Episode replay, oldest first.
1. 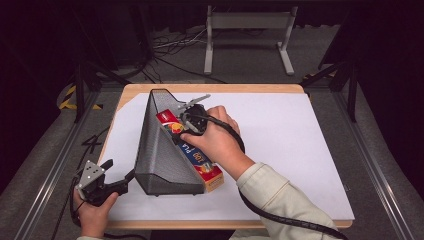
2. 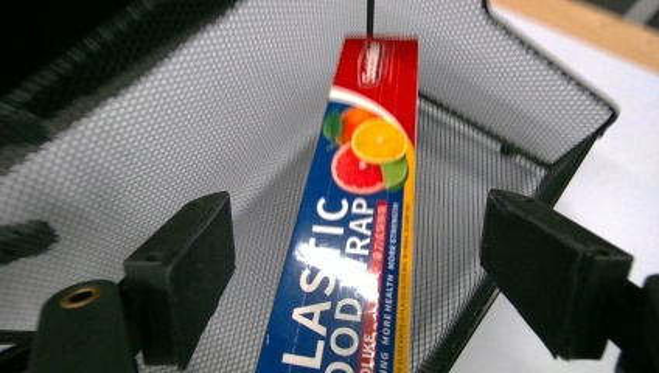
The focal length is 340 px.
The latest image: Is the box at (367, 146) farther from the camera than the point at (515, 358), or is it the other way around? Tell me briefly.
The point at (515, 358) is further.

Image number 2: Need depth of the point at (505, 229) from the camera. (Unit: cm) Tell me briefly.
9 cm, roughly.

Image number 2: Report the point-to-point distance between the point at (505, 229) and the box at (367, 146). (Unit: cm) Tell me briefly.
Just about 10 cm.

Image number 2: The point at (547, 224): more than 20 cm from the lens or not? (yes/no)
no

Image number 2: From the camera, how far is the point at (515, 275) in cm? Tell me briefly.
I'd say 8 cm.

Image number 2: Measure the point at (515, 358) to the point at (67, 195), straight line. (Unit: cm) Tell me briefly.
Close to 36 cm.

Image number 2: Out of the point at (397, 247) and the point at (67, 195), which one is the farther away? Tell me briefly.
Looks like the point at (67, 195).

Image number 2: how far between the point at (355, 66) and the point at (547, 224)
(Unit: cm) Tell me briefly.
Straight line: 17 cm.

